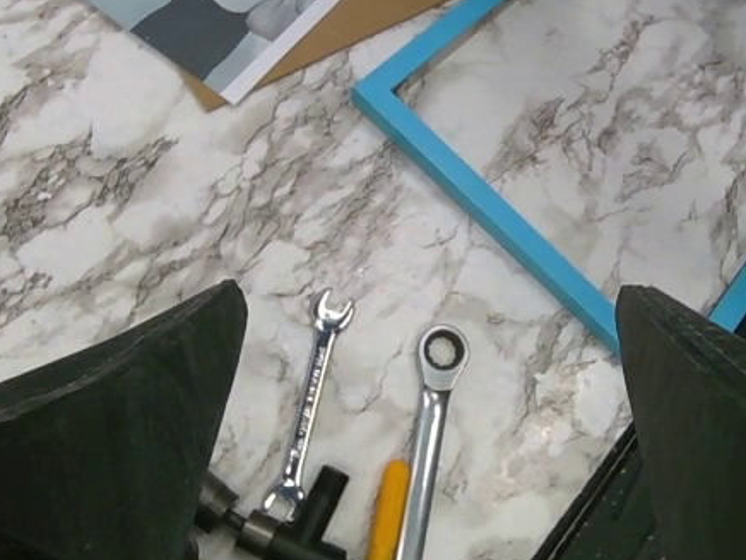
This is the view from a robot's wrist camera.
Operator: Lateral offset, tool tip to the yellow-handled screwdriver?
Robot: 0.036 m left, approximately.
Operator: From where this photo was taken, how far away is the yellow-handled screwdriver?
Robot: 0.423 m from the camera.
